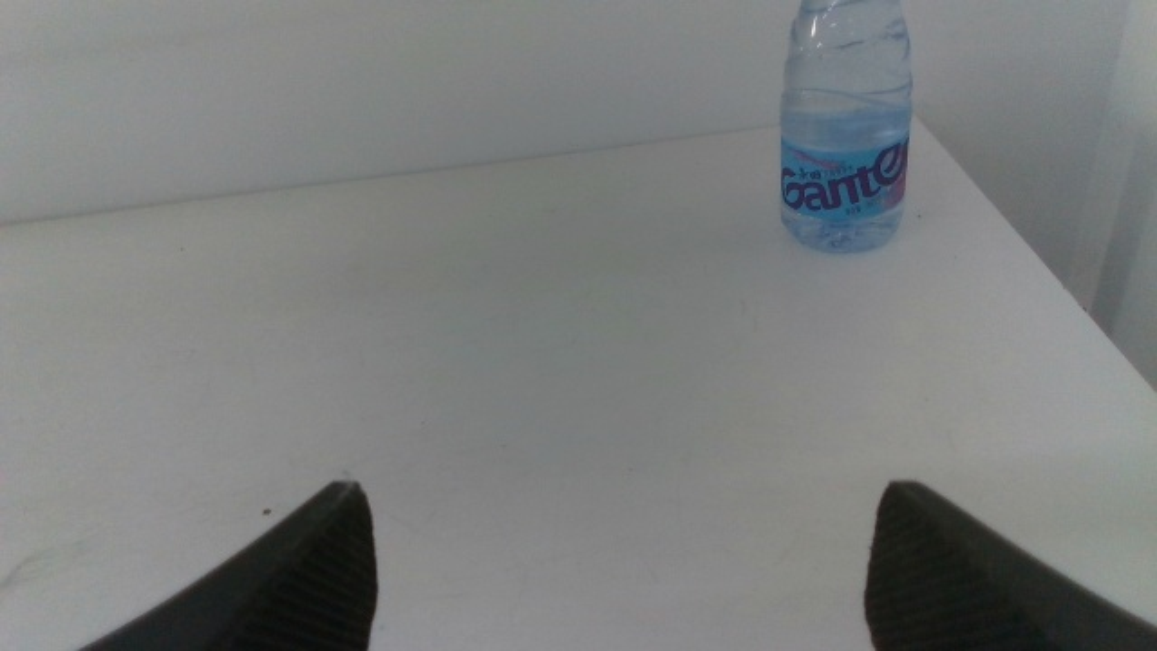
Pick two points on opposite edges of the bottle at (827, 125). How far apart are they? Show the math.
Physical span ≈ 6.4 cm
Edges: (781, 125), (908, 125)
Apparent span = 908 − 781 = 127 px
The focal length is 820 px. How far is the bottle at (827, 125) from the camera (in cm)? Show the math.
Depth = focal length × physical span / apparent span = 820 × 6.4 / 127 = 41.3 cm
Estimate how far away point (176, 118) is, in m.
0.610
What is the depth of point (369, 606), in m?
0.116
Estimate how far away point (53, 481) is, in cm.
37.7
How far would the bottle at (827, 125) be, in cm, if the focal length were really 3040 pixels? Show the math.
Depth = focal length × physical span / apparent span = 3040 × 6.4 / 127 = 153.2 cm
